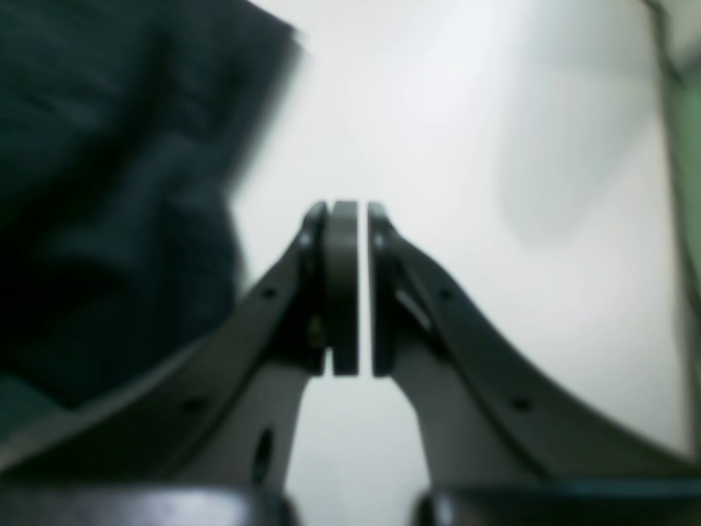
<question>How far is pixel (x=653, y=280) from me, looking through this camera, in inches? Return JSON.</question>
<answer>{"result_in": 11.5}</answer>
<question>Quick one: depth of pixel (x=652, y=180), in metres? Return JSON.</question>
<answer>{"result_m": 0.325}</answer>
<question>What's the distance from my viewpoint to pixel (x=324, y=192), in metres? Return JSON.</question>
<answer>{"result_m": 0.238}</answer>
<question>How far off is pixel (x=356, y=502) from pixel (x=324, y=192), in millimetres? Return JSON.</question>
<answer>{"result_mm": 160}</answer>
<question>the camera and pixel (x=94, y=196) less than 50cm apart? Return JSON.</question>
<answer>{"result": true}</answer>
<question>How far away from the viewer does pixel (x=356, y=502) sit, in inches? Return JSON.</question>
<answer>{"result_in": 7.4}</answer>
